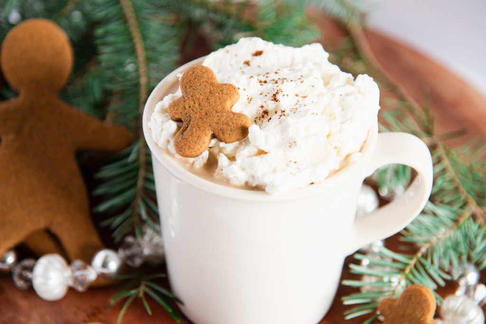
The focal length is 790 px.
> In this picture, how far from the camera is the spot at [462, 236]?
approx. 34.7 centimeters
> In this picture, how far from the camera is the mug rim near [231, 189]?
approx. 26.6 centimeters
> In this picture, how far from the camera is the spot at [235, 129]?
approx. 27.3 centimeters
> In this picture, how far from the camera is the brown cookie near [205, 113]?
approx. 28.1 centimeters
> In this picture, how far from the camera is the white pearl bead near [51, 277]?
approx. 32.6 centimeters
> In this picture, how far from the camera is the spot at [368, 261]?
approx. 34.1 centimeters
